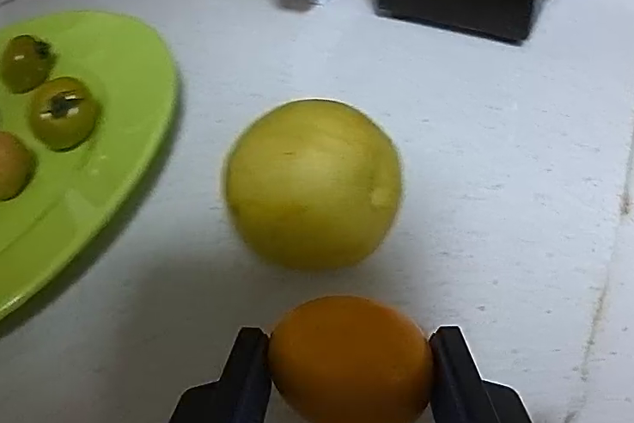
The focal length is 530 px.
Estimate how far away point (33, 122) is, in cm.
18.7
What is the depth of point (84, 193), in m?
0.171
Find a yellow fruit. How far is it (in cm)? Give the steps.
Pixel: (309, 179)
Edge pixels: (222, 184), (401, 184)
Apparent span = 401 - 222 = 179 px
True span ≈ 4.9 cm
Distance from the camera = focal length * true span / apparent span = 530 * 4.9 / 179 = 14.5 cm
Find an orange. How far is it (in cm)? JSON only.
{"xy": [348, 361], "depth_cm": 10.3}
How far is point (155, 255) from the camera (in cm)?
16.9
